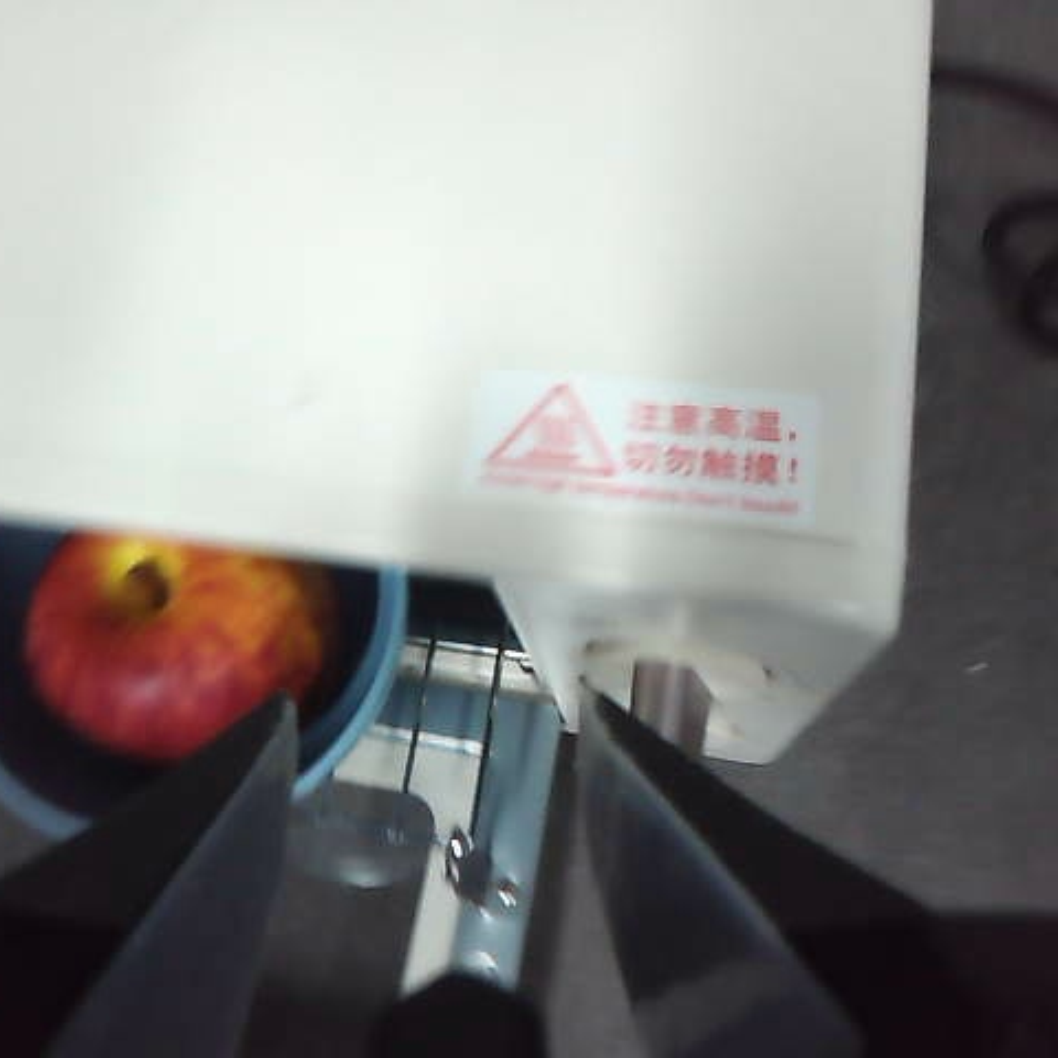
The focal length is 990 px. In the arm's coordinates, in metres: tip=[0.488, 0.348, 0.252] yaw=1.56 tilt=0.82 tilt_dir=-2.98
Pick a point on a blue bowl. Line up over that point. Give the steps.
Blue bowl: pixel (54, 776)
Spot straight below the gripper: (555, 879)
Offset right in the image ≈ -0.110 m
Offset up in the image ≈ 0.011 m
Image right, in the arm's axes = (cos(yaw), sin(yaw)) = (cos(1.56), sin(1.56)) = (0.011, 1.000)
Image up, in the arm's axes = (-sin(yaw), cos(yaw)) = (-1.000, 0.011)
Move = offset right × image right + offset up × image up = -0.110 × (0.011, 1.000) + 0.011 × (-1.000, 0.011) = (-0.012, -0.110) m
New position = tip + move = (0.488, 0.348) + (-0.012, -0.110) = (0.476, 0.238) m
Length of the move = √((-0.012)² + (-0.110)²) = 0.111 m
Lined up before moving (within 0.02 m)? 0.111 ≥ 0.02, so no
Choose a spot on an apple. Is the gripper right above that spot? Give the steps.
Apple: pixel (159, 640)
Spot straight below the gripper: (555, 879)
Offset right in the image ≈ -0.082 m
Offset up in the image ≈ 0.040 m
Image right, in the arm's axes = (cos(yaw), sin(yaw)) = (cos(1.56), sin(1.56)) = (0.011, 1.000)
Image up, in the arm's axes = (-sin(yaw), cos(yaw)) = (-1.000, 0.011)
Move = offset right × image right + offset up × image up = -0.082 × (0.011, 1.000) + 0.040 × (-1.000, 0.011) = (-0.041, -0.082) m
New position = tip + move = (0.488, 0.348) + (-0.041, -0.082) = (0.447, 0.266) m
Length of the move = √((-0.041)² + (-0.082)²) = 0.092 m
Lined up (within 0.02 m)? 0.092 ≥ 0.02, so no
